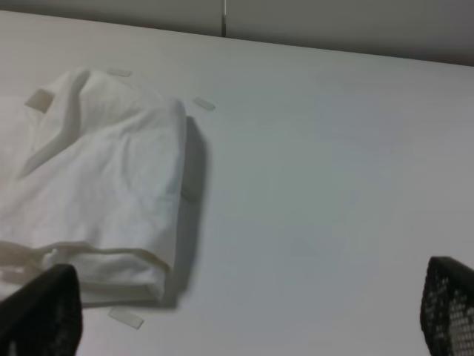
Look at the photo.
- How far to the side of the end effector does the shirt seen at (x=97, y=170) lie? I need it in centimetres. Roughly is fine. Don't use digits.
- Twelve centimetres left
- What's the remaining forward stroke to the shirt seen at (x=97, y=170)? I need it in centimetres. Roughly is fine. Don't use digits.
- Twenty-seven centimetres
